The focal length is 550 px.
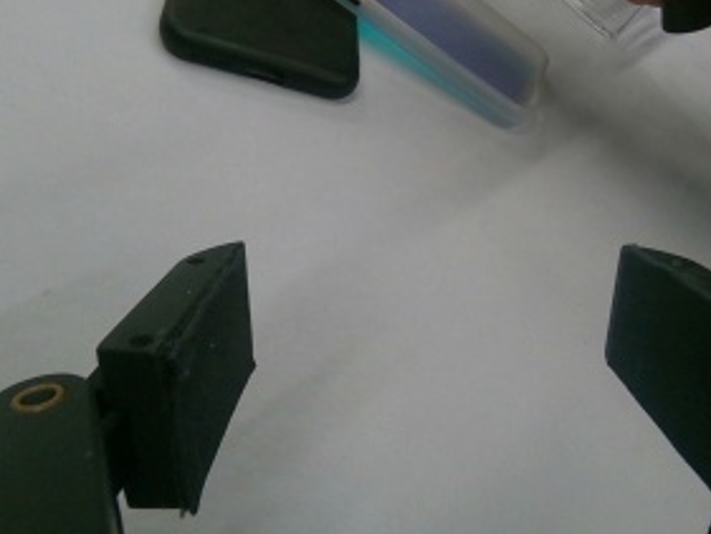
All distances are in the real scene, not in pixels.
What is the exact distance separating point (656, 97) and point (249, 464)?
0.322 m

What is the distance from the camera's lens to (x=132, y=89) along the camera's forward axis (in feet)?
0.630

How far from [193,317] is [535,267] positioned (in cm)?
16.9

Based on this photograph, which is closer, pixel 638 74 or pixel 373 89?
pixel 373 89

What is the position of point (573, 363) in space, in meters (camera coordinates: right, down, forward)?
(0.079, 0.035, 0.197)

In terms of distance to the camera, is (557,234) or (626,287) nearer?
(626,287)

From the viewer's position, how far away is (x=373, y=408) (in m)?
0.161

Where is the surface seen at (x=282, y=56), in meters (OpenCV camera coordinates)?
(-0.028, -0.081, 0.212)

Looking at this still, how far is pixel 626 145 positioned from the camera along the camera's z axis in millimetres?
287

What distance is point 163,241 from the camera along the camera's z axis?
0.166 metres

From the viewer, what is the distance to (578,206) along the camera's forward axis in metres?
0.246

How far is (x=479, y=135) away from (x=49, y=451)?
22.3 centimetres

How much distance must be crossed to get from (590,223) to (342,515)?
16.9 cm

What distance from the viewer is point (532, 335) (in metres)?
0.197

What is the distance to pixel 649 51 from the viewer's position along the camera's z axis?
0.357 m

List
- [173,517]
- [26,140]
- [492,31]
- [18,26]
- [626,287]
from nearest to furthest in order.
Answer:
1. [626,287]
2. [173,517]
3. [26,140]
4. [18,26]
5. [492,31]

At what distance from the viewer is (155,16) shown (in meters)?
0.215

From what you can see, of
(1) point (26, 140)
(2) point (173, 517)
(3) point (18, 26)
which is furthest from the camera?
(3) point (18, 26)

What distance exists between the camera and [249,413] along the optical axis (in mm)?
148

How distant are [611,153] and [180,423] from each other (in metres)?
0.270

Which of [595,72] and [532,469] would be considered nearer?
[532,469]

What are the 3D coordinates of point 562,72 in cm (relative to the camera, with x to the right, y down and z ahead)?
(11.7, -10.9, 30.4)
